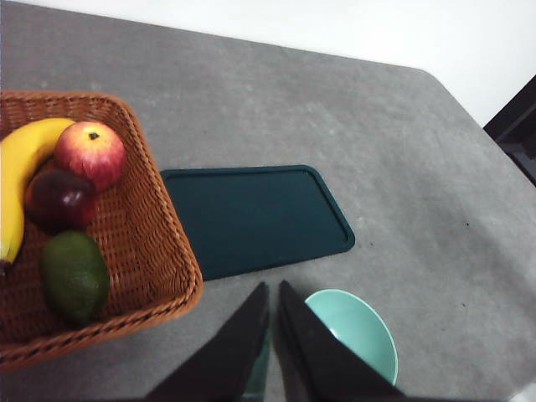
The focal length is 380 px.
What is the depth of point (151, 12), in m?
0.718
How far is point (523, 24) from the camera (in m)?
1.173
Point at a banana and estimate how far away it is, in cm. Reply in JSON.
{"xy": [18, 179], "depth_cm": 37.1}
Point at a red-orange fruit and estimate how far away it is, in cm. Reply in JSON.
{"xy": [90, 152], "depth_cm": 39.0}
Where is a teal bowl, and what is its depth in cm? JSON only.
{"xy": [356, 331], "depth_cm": 44.6}
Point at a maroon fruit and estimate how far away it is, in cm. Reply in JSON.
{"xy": [58, 200], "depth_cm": 35.6}
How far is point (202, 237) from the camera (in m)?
0.467
